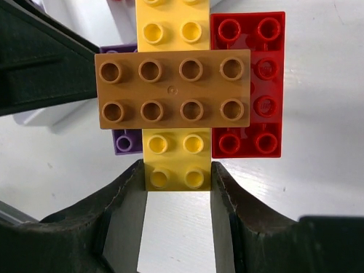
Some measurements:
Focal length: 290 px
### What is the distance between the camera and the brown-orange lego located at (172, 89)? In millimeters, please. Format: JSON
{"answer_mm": 114}

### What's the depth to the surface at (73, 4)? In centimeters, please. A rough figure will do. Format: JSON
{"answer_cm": 36}

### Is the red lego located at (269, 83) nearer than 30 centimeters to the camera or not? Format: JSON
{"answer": true}

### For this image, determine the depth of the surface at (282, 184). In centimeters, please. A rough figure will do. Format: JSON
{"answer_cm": 25}

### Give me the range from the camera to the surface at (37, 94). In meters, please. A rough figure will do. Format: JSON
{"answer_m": 0.15}

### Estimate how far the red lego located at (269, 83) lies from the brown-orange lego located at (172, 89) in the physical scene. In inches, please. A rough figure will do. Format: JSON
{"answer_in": 2}

